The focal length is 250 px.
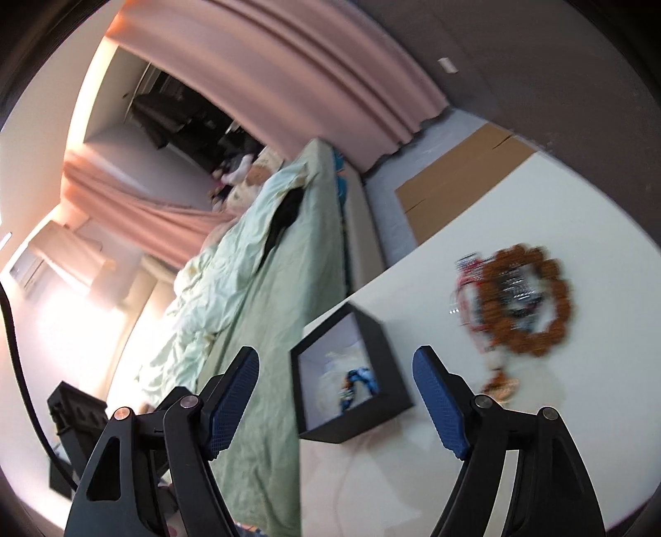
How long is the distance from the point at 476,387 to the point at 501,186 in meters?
0.227

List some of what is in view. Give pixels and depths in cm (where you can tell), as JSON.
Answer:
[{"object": "blue bracelet", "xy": [357, 382]}, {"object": "box", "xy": [384, 351], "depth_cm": 24.2}, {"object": "brown bead bracelet", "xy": [533, 298]}]

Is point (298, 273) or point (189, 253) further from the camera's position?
point (189, 253)

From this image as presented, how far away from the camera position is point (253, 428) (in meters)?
0.374

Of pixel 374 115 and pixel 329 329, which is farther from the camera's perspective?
pixel 374 115

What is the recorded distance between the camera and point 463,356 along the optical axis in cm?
19.8

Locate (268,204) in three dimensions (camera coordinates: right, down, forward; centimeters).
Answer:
(-22.2, -26.8, 81.2)

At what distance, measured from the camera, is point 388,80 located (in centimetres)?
109.5

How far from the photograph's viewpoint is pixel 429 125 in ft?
4.495

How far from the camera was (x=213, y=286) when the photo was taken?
3.163 feet

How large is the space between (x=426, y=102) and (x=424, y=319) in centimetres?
153.5

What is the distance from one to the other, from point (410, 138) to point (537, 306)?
1535 mm

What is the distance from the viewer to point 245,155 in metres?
1.660

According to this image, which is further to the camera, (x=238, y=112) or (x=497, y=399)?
(x=238, y=112)

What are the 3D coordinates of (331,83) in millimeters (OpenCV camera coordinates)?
(-17, -1126, 1106)

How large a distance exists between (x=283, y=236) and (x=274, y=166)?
1.092 m

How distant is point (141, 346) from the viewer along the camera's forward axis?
1657 millimetres

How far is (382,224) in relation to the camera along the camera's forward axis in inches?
48.55
